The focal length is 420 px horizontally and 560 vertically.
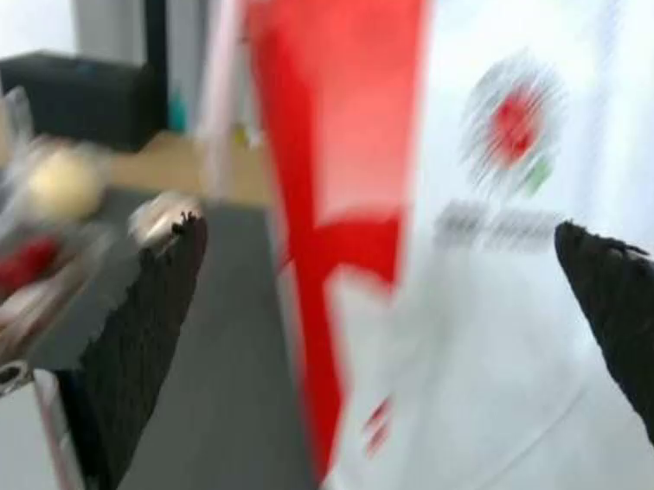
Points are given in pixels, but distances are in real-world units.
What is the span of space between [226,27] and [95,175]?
392mm

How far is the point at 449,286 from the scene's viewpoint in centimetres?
20.2

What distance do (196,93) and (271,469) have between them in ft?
3.97

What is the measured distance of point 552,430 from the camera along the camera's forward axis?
23.8 centimetres

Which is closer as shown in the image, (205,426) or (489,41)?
(489,41)

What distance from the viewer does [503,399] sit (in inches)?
8.88

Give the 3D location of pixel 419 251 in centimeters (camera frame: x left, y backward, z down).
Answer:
(-4.4, -19.6, 0.2)

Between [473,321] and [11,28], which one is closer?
[473,321]

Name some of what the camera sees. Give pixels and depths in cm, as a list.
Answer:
- bun (60, 181): 50.1 cm

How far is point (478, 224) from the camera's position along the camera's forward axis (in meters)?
0.19

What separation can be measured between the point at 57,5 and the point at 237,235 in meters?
0.55

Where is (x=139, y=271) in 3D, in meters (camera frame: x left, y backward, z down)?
(0.040, -0.093, 0.004)

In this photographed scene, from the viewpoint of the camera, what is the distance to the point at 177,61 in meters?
1.21

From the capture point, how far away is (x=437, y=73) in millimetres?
179

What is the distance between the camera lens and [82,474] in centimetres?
7.7

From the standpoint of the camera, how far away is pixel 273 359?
380 millimetres

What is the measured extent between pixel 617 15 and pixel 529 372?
0.446 feet

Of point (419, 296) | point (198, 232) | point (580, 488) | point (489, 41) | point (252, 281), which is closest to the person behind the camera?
point (198, 232)
